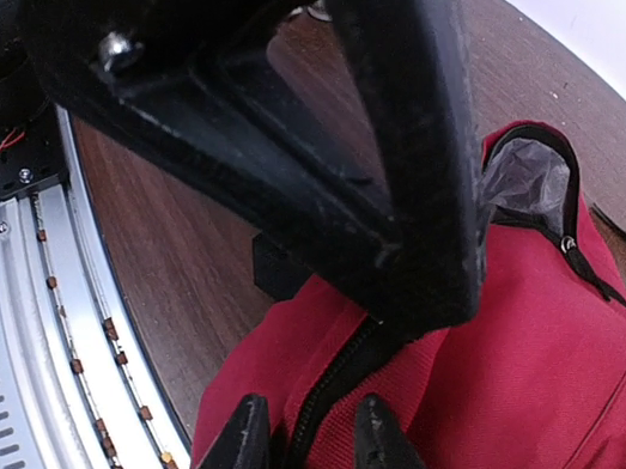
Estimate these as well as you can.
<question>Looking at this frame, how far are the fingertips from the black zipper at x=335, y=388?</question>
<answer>Distance is 0.4 inches.</answer>
